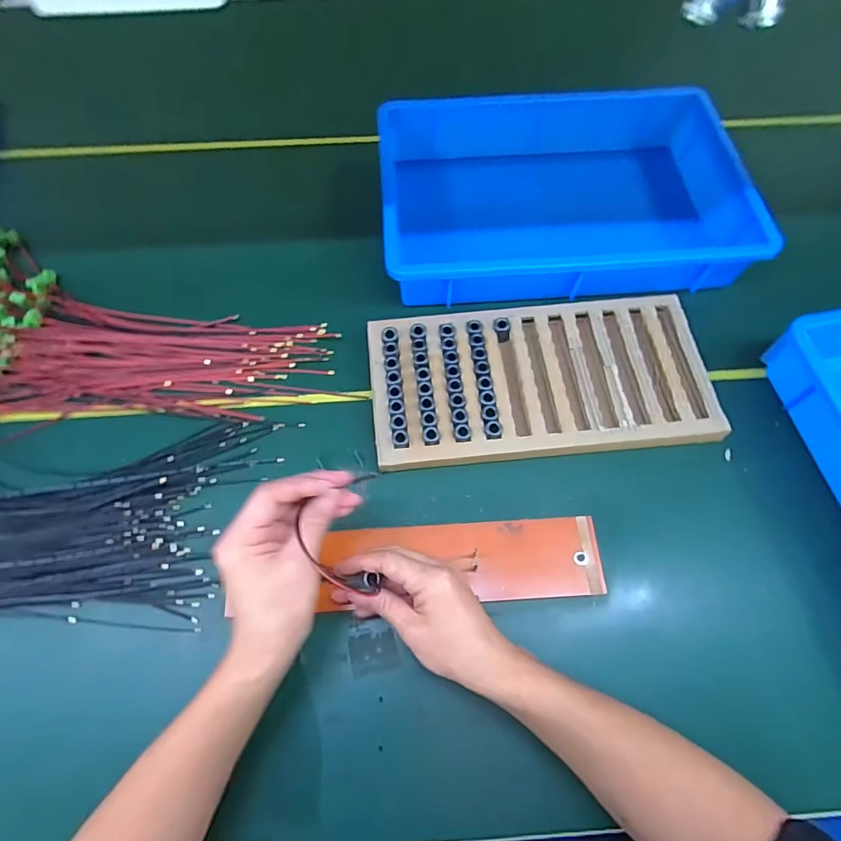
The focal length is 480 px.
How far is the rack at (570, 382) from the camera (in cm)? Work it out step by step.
Endpoints: (371, 396), (705, 366)
Physical size ≈ 36.7 cm
Size in pixels = sqrt((705 - 371)^2 + (396 - 366)^2) = 335 px
Depth = focal length * physical size / size in pixels = 480 * 36.7 / 335 = 52.6 cm
